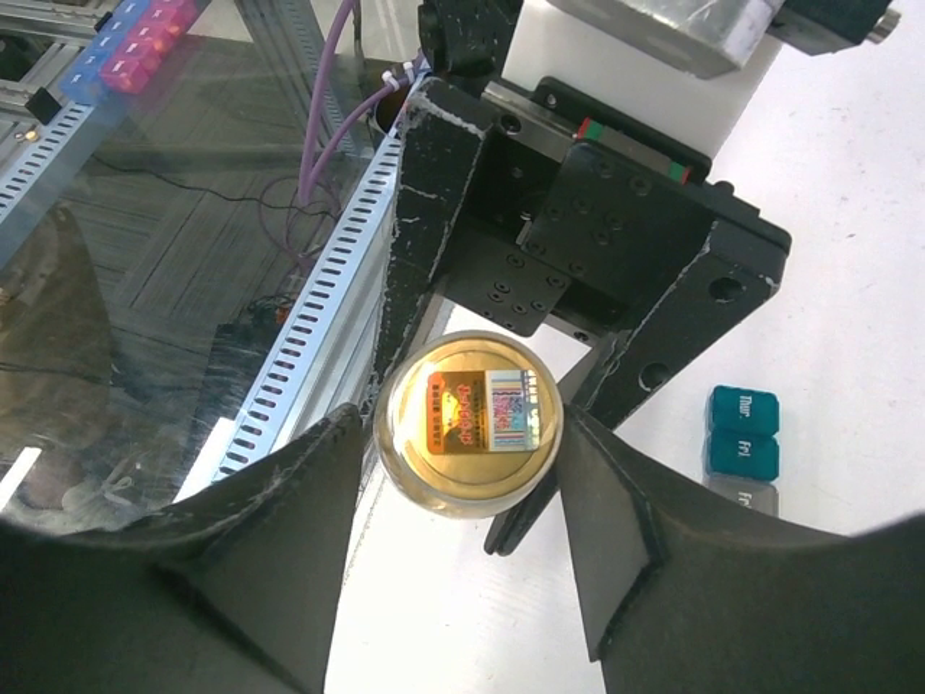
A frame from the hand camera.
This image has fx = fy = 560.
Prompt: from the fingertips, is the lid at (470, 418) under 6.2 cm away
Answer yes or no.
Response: Yes

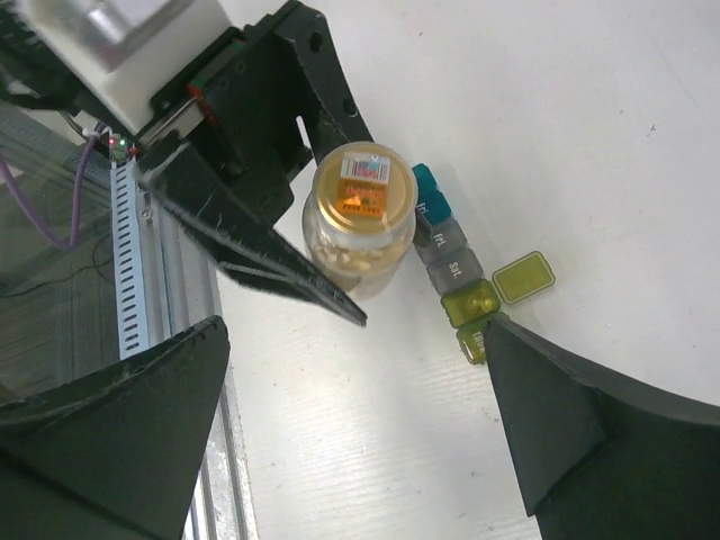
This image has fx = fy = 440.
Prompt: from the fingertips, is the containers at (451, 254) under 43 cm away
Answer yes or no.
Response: Yes

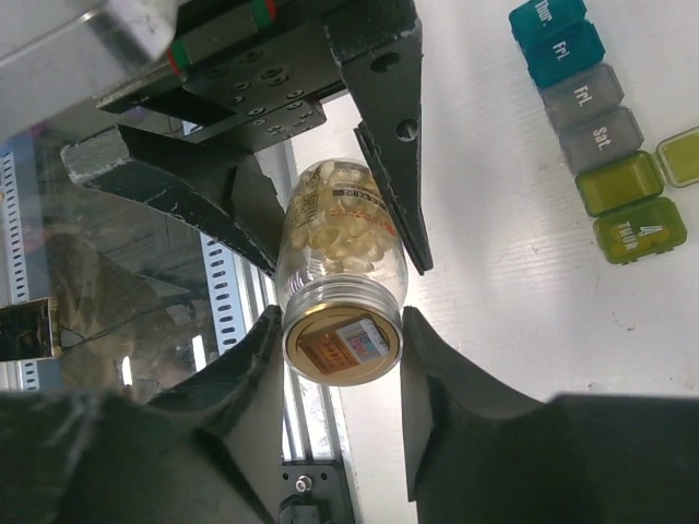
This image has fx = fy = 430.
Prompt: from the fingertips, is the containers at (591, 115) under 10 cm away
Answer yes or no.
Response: No

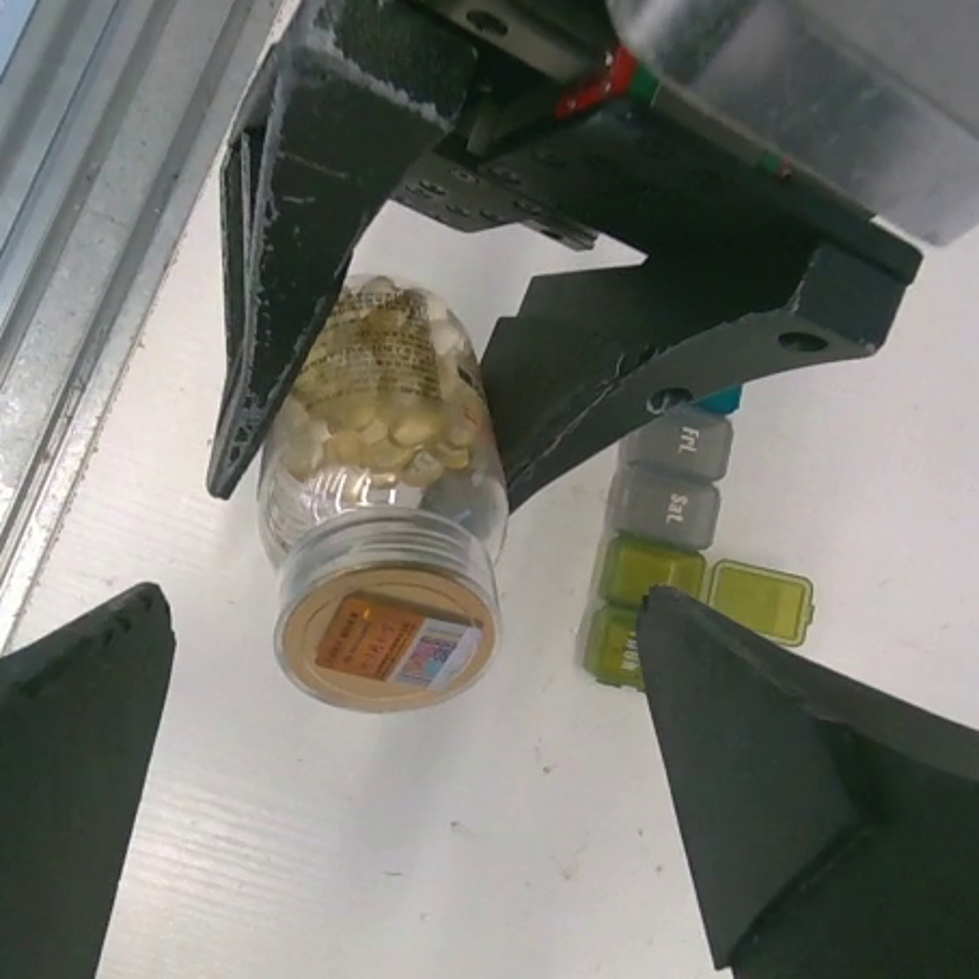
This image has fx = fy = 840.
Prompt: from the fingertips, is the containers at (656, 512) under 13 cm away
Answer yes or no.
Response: No

